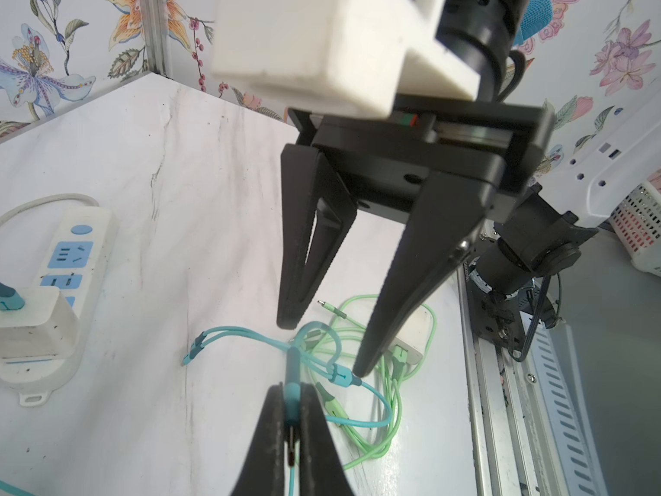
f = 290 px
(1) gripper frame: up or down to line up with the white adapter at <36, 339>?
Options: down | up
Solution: down
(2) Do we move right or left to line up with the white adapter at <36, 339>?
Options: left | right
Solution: left
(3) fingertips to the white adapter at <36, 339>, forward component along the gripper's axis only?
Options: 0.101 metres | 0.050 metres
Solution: 0.101 metres
